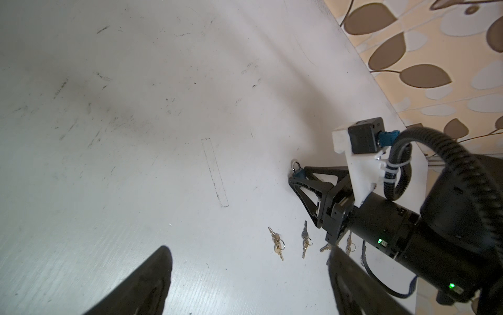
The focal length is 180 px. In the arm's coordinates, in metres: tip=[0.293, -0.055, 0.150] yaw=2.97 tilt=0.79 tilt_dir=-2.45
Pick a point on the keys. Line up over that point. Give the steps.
Keys: pixel (277, 239)
Going straight down, the gripper lands at: (184, 213)
Offset right in the image ≈ 0.143 m
Offset up in the image ≈ -0.052 m
Image right, in the arm's axes = (cos(yaw), sin(yaw)) = (cos(2.97), sin(2.97)) = (-0.985, 0.171)
Image up, in the arm's axes = (-sin(yaw), cos(yaw)) = (-0.171, -0.985)
Move = offset right × image right + offset up × image up = 0.143 × (-0.985, 0.171) + (-0.052) × (-0.171, -0.985) = (-0.132, 0.076) m
New position = tip + move = (0.293, -0.055) + (-0.132, 0.076) = (0.161, 0.021) m
Length of the move = √((-0.132)² + 0.076²) = 0.152 m
Already lined up (within 0.02 m)? 0.152 ≥ 0.02, so no
